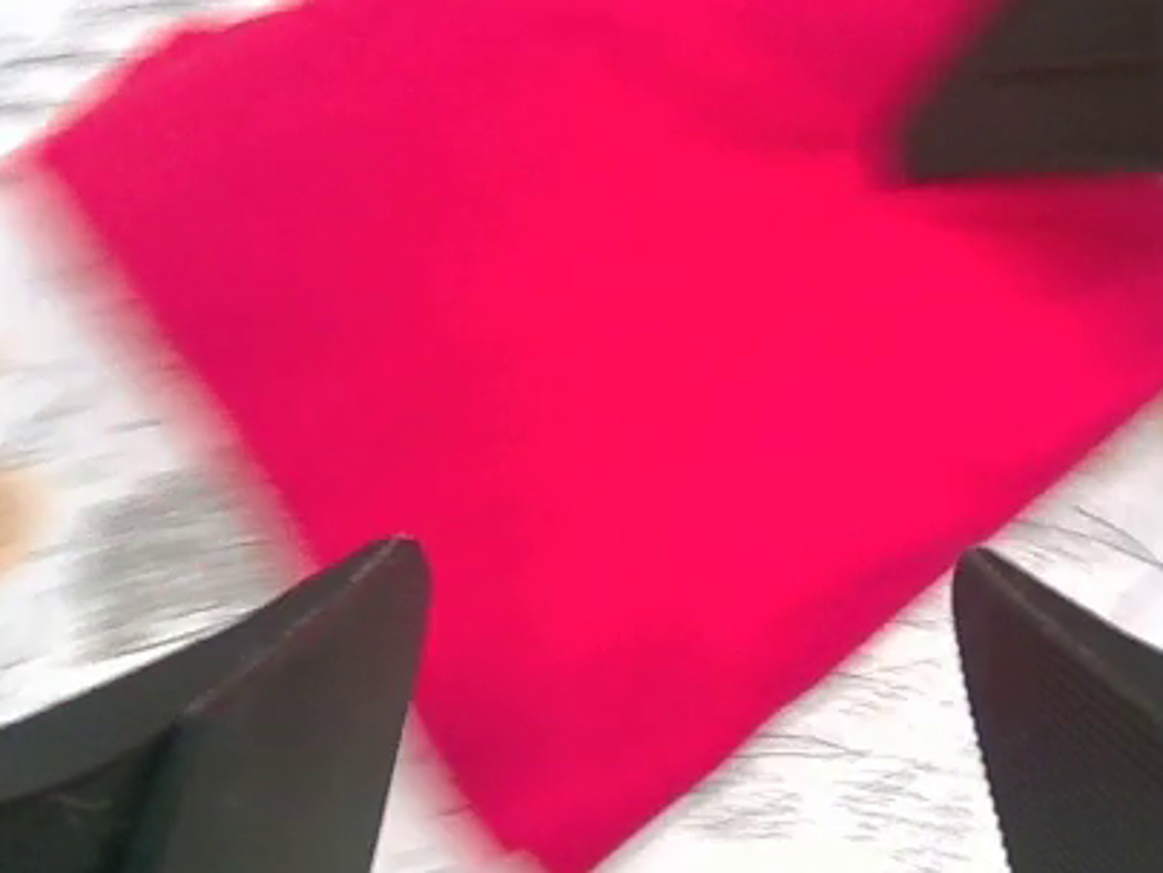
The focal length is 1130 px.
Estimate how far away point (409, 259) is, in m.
0.280
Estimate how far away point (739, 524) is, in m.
0.280
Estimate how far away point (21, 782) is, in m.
0.070
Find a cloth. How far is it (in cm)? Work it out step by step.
Location: (518, 231)
Edge pixels: (293, 520), (943, 42)
Apparent size = sqrt((943 - 293)^2 + (520 - 42)^2) = 807 px
True size ≈ 20.8 cm
Distance = focal length * true size / apparent size = 1130 * 20.8 / 807 = 29.1 cm
